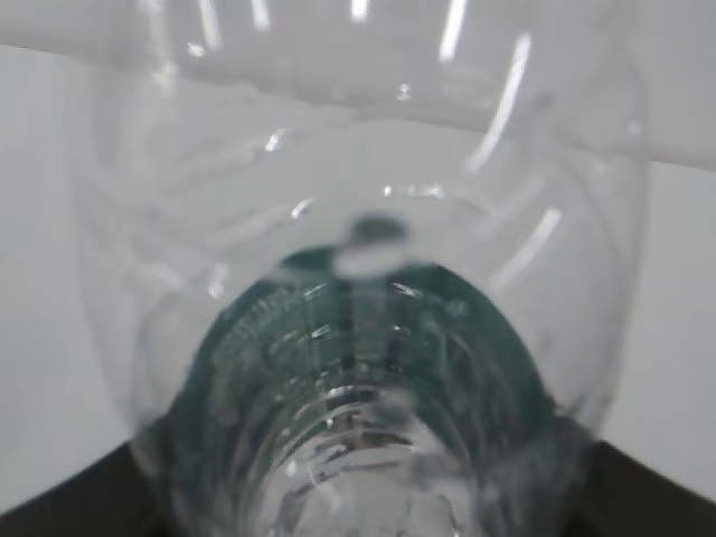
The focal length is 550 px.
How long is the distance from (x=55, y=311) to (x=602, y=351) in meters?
0.354

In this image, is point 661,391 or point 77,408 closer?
point 77,408

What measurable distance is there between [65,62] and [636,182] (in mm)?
492

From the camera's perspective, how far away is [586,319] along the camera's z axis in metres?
0.391

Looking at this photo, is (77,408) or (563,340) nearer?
(77,408)

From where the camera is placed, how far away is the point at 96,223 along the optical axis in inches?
14.65

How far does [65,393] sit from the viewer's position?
0.305 metres

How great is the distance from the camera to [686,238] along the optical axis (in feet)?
1.550

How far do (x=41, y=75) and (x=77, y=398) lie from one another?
29.5cm

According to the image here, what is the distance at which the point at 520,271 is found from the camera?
0.400 m

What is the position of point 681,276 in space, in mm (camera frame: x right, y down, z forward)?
(257, 23, 443)

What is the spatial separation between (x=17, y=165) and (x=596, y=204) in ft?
1.460

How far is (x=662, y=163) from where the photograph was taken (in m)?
0.530

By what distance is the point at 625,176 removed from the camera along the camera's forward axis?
1.553 ft

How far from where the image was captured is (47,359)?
12.39 inches

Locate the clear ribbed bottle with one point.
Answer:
(369, 369)

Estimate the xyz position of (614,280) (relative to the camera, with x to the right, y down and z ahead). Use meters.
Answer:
(0.191, 0.024, 0.416)

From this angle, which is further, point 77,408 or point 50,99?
point 50,99
